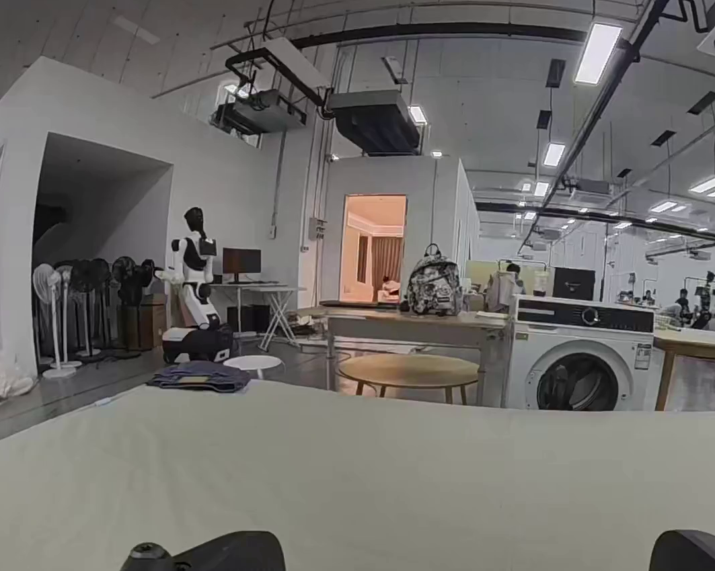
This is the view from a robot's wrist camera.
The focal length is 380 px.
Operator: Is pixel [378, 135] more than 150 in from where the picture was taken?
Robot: Yes.
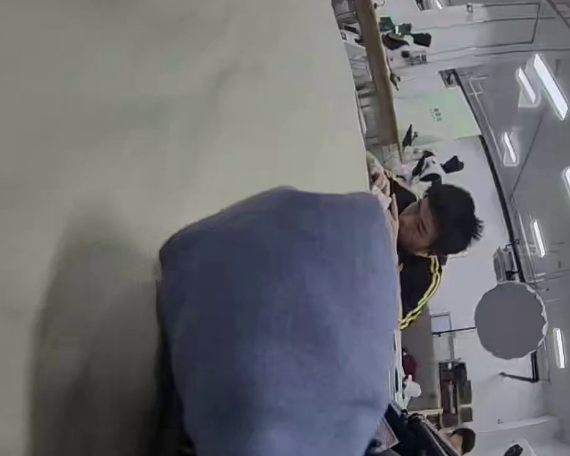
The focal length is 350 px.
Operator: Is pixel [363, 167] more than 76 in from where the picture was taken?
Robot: No.
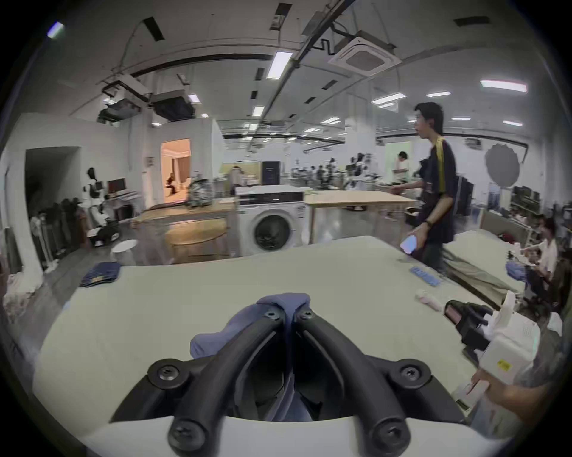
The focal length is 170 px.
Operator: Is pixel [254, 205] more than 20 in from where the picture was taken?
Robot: Yes.
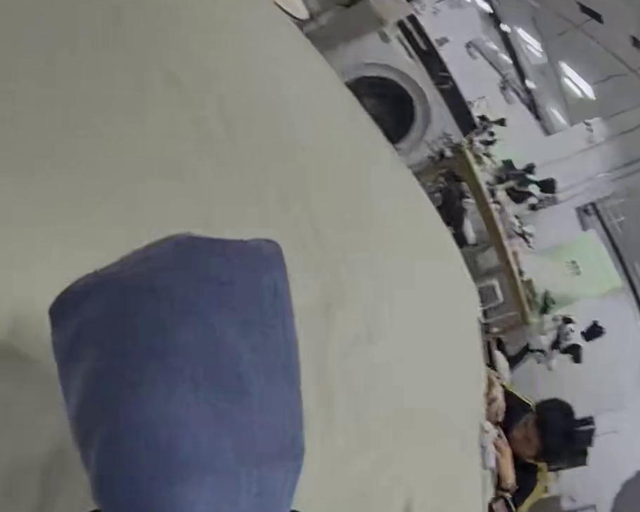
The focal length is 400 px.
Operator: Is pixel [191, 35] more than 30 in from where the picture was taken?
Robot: No.
